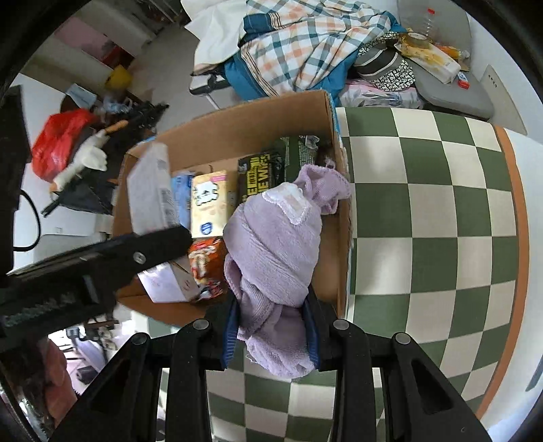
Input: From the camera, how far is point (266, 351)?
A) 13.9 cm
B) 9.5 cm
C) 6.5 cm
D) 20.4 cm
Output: B
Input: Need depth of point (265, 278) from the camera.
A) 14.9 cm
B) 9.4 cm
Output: B
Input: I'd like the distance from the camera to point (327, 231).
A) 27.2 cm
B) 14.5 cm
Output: A
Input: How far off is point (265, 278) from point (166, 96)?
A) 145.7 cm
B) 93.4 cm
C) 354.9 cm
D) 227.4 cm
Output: D
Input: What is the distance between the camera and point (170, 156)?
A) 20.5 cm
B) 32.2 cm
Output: B
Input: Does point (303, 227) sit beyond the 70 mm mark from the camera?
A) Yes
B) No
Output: A
